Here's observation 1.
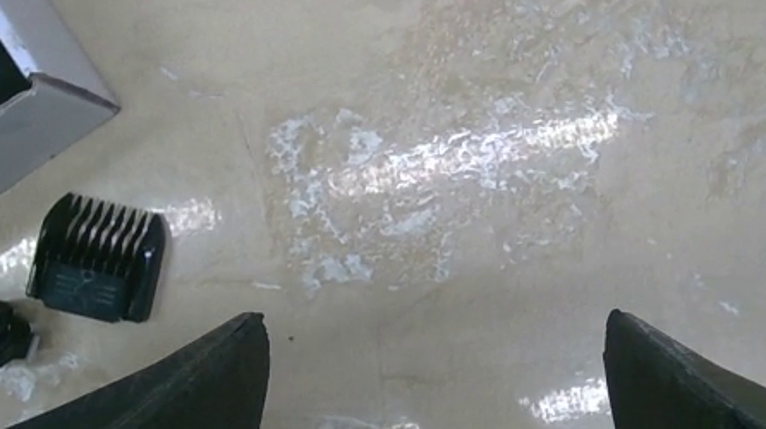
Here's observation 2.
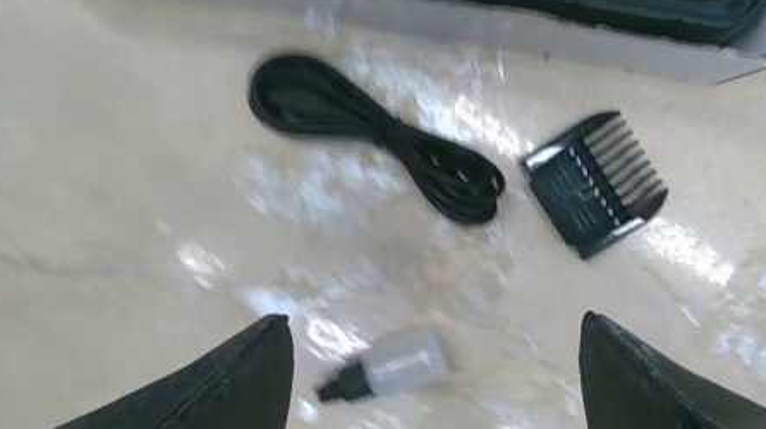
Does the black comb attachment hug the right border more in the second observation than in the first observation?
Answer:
Yes.
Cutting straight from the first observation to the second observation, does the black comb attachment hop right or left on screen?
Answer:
Right.
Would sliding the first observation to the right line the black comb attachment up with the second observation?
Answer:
Yes.
